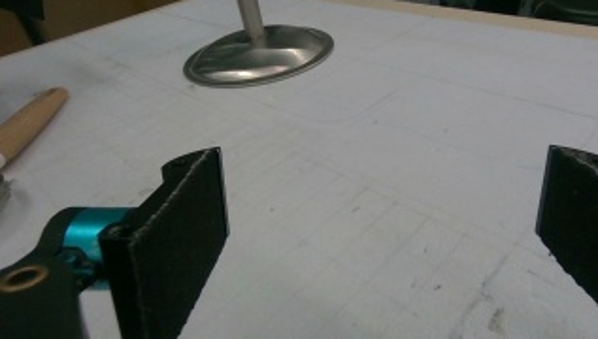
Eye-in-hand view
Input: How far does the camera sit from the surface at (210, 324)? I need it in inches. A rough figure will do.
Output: 7 inches
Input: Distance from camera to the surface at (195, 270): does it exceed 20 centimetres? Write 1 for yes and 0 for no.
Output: 0
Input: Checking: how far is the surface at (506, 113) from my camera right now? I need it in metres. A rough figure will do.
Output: 0.25 metres
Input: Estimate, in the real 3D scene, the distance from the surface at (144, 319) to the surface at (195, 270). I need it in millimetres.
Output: 18 millimetres
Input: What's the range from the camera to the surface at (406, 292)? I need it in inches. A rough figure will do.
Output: 7 inches
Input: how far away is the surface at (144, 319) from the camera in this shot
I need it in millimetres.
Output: 70 millimetres
